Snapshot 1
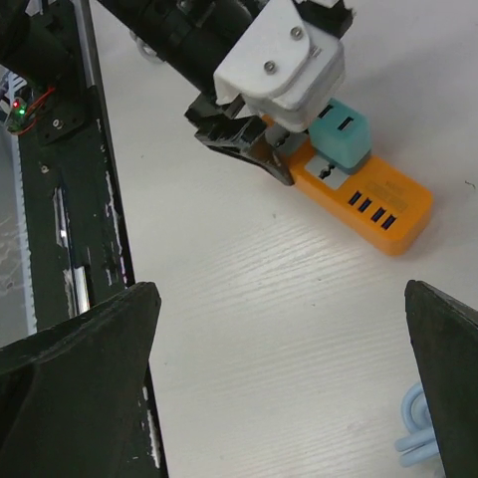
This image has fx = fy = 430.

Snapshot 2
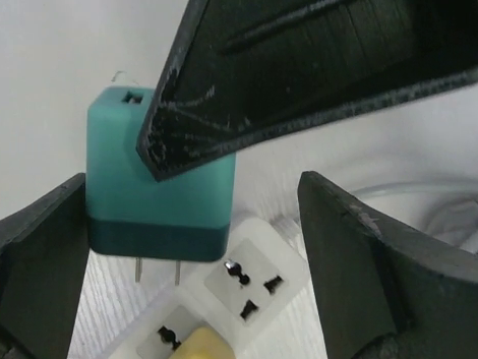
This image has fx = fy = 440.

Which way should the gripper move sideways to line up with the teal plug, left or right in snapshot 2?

left

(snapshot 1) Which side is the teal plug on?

right

